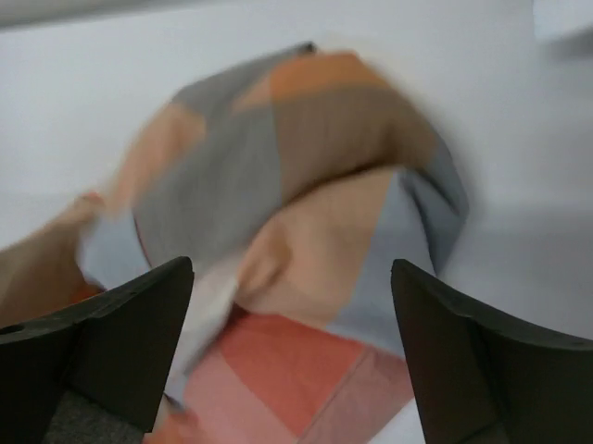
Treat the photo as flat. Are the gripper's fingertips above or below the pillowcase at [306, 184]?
below
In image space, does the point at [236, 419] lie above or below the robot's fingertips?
below
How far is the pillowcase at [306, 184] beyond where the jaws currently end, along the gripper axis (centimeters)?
about 8.9cm
